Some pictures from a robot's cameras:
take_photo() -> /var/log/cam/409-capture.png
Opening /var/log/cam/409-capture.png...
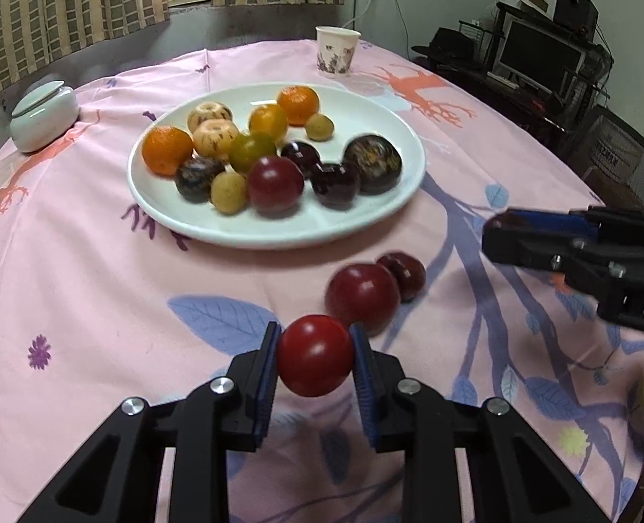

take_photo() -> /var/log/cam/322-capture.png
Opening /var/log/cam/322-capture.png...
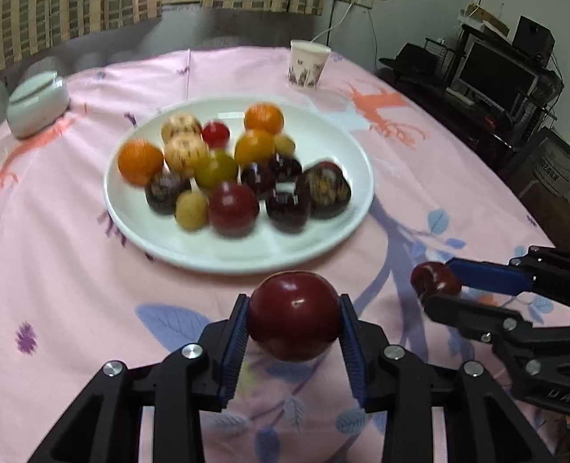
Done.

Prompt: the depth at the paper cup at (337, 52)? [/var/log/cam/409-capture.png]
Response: about 38.3cm

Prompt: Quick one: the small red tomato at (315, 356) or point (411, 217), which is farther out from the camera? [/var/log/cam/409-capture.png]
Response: point (411, 217)

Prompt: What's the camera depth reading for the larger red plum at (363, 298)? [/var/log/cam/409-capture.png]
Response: about 14.1cm

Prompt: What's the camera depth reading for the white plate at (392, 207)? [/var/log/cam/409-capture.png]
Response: about 18.0cm

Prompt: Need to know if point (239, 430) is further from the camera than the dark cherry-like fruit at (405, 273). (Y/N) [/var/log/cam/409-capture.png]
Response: N

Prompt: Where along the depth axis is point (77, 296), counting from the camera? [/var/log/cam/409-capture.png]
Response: about 15.6cm

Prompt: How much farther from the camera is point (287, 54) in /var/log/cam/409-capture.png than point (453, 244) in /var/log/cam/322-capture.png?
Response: 24.9cm

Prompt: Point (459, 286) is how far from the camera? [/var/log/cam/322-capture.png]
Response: about 13.2cm

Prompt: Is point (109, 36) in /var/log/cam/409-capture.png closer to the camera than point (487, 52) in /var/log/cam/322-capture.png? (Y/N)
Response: Y

